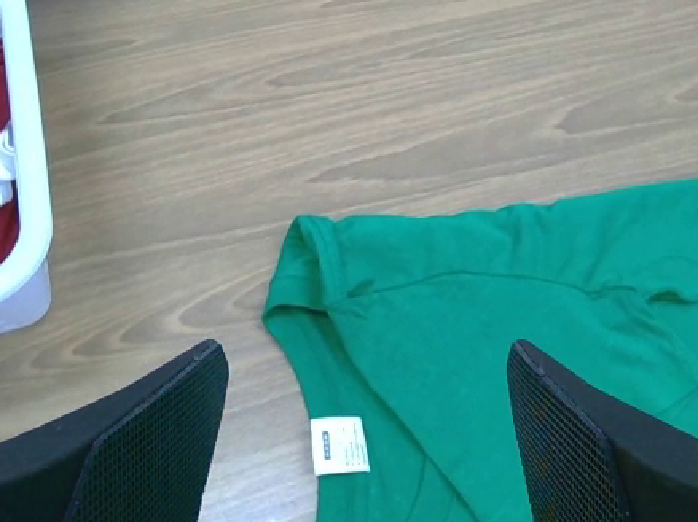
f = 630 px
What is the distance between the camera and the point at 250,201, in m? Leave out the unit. 0.426
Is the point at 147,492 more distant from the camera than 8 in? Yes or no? No.
